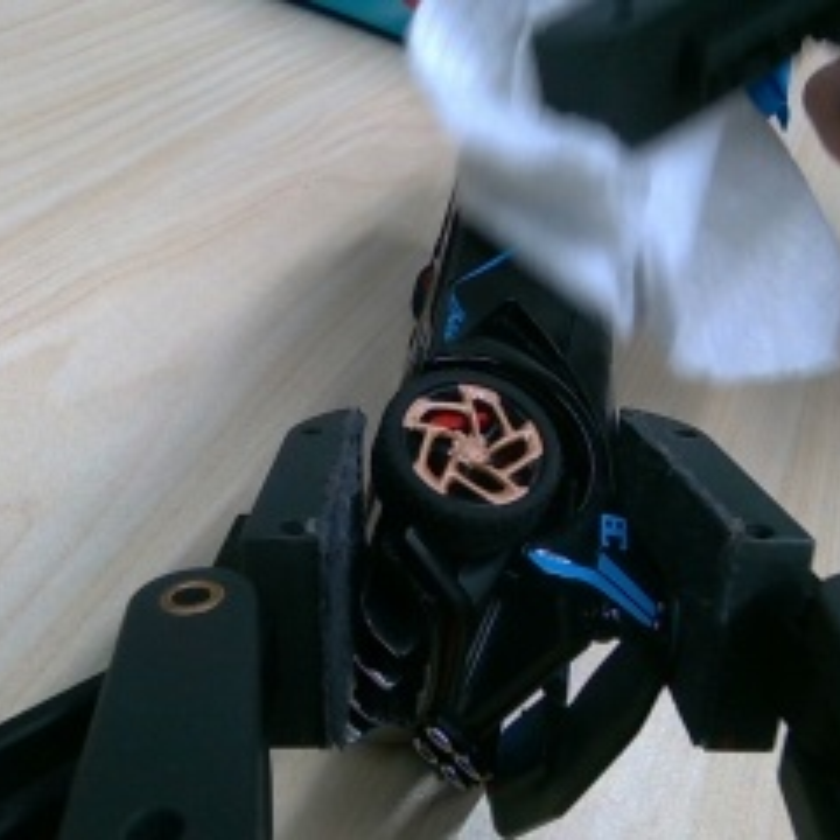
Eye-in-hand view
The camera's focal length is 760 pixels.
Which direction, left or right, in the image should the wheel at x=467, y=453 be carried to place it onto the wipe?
right

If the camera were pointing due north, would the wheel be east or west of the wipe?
west

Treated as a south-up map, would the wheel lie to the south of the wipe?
no

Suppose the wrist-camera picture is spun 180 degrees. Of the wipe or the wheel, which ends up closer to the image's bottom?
the wipe

